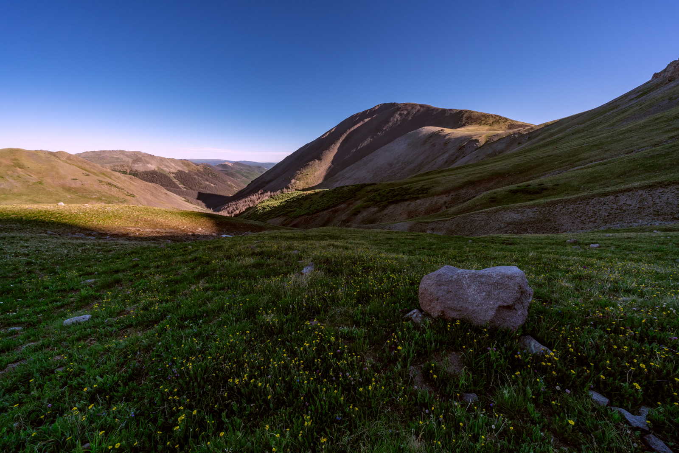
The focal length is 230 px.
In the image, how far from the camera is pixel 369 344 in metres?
5.27

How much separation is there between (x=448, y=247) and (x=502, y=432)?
19373 mm

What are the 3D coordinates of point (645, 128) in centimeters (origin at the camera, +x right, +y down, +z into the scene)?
(8184, -2632, 6275)

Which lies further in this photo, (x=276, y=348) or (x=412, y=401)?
(x=276, y=348)

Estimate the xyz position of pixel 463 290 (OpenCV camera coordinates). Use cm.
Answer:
(309, 160, 585)

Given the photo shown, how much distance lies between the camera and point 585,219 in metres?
33.9

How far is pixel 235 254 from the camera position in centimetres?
1448

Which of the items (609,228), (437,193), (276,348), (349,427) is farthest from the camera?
(437,193)

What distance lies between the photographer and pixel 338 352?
191 inches

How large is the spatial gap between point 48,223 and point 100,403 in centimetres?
3763

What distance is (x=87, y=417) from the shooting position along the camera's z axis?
3.70m

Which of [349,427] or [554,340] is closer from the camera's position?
[349,427]

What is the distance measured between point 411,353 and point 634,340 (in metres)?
4.42

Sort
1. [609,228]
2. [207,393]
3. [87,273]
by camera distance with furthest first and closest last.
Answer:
[609,228]
[87,273]
[207,393]

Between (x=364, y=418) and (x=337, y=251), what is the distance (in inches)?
423

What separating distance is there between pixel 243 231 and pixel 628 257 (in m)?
46.4

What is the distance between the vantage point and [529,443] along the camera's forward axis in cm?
312

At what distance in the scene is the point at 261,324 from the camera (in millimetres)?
5977

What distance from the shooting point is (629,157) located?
4716cm

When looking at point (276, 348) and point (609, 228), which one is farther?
point (609, 228)

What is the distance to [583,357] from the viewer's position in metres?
4.40

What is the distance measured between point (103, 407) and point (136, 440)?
4.07ft

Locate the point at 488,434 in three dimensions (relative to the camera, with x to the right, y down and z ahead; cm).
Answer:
(207, 289, 327)
